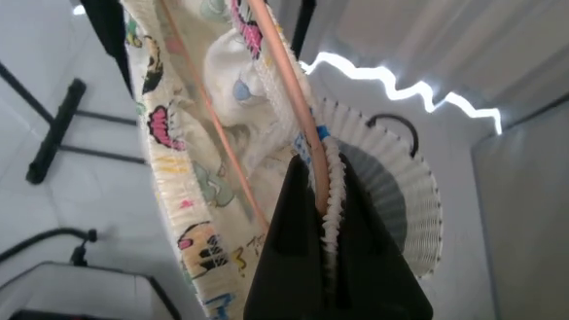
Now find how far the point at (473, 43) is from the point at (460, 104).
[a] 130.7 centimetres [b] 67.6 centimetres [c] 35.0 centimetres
c
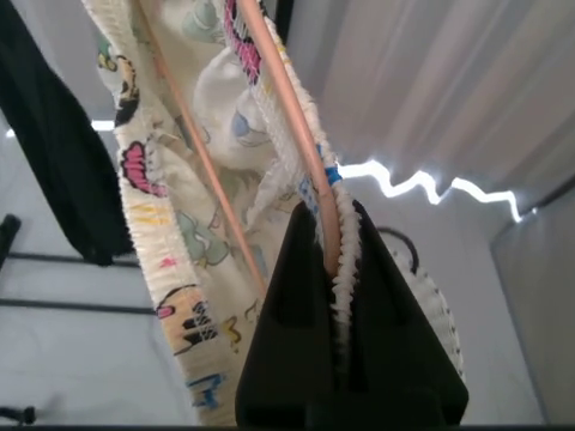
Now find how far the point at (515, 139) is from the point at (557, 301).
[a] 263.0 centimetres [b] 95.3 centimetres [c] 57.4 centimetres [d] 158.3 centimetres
c
